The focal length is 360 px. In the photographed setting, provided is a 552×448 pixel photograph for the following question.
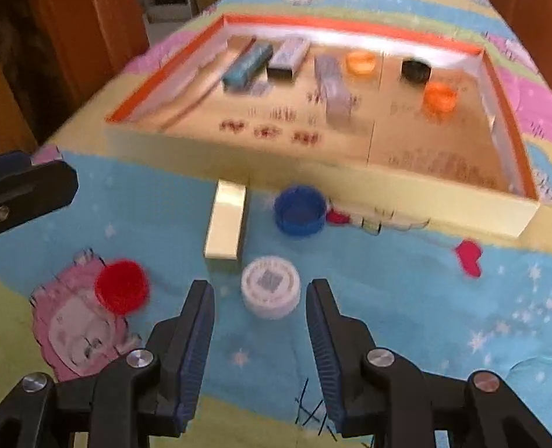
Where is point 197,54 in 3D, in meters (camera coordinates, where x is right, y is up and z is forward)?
(-0.081, 0.174, 0.334)

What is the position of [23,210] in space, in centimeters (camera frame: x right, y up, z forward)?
(-8.8, 0.3, 10.2)

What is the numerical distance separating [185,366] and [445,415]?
0.063 meters

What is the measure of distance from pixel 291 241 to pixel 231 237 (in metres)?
0.036

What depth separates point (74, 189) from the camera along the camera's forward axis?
127 millimetres

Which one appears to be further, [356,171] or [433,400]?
[356,171]

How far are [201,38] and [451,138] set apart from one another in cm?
26.6

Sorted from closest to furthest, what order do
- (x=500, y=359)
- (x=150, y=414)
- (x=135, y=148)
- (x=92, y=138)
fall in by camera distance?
1. (x=150, y=414)
2. (x=500, y=359)
3. (x=135, y=148)
4. (x=92, y=138)

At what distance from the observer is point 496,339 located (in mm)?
158

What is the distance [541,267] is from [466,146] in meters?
0.108

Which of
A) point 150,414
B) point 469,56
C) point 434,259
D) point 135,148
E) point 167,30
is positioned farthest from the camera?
point 167,30

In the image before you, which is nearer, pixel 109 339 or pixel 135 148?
pixel 109 339

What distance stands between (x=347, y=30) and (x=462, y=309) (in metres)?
0.306

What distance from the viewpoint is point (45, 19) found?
0.256 m

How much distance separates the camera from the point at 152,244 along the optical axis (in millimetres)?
208

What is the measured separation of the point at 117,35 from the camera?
0.349m

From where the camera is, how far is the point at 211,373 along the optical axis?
0.526 ft

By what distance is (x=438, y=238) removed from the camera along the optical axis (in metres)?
0.200

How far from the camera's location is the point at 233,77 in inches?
11.86

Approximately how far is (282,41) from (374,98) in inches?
5.94

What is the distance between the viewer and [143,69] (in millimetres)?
356

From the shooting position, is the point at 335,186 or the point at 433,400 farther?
the point at 335,186

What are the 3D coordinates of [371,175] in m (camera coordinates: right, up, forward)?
(0.054, 0.027, 0.195)
